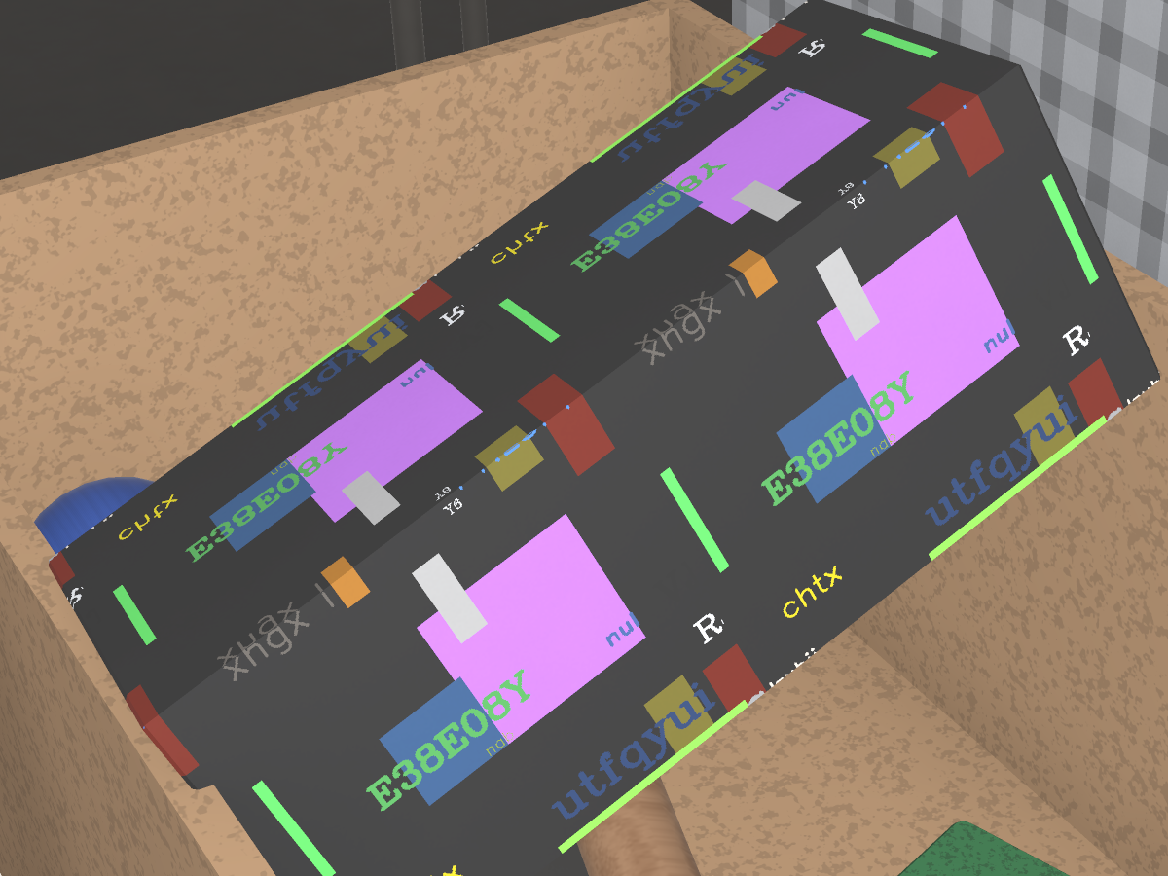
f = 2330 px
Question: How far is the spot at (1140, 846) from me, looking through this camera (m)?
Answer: ~0.601 metres.

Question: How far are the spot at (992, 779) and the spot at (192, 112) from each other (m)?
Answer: ~2.225 metres.

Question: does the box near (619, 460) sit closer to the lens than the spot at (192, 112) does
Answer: Yes.

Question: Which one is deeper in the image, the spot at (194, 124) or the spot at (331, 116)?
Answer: The spot at (194, 124).

